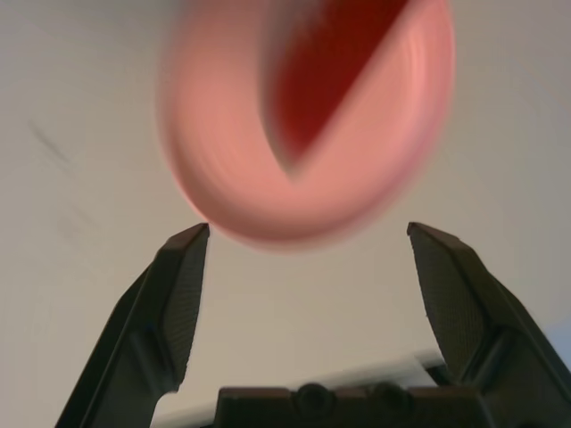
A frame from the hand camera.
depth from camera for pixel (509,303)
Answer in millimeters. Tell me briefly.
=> Depth: 81mm.
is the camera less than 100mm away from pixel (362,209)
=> no
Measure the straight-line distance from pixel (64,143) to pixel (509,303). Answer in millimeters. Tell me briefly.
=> About 224mm.
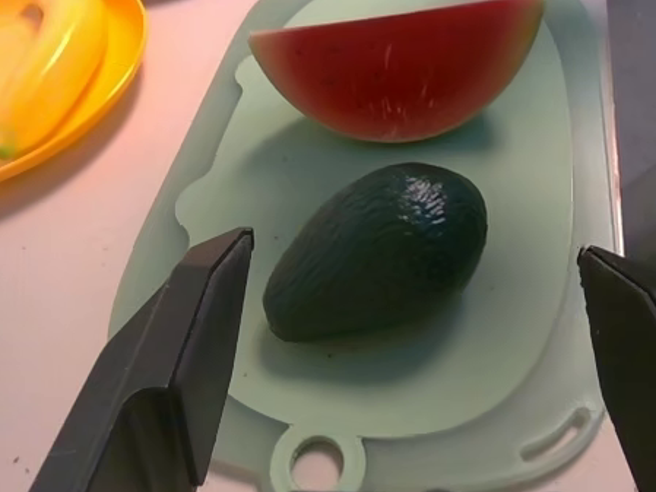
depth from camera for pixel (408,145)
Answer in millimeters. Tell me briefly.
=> Depth: 287mm.
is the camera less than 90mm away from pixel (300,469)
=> no
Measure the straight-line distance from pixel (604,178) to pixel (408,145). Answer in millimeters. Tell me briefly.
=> About 94mm.
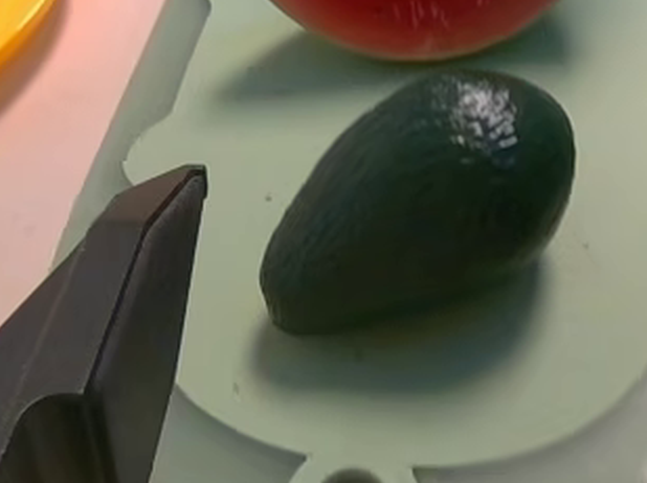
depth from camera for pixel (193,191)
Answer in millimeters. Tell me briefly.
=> Depth: 118mm.
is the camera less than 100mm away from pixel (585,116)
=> no
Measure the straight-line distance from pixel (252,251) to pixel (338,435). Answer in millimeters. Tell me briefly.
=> About 65mm.
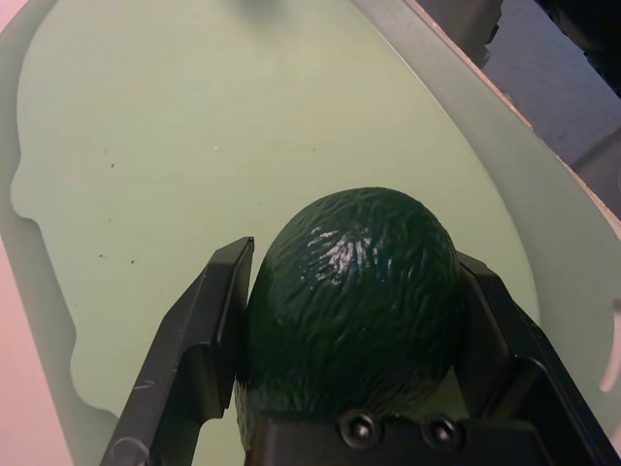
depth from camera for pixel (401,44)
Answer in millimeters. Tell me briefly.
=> Depth: 157mm.
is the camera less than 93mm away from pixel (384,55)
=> no
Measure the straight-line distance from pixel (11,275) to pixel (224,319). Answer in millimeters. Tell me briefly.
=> About 160mm.
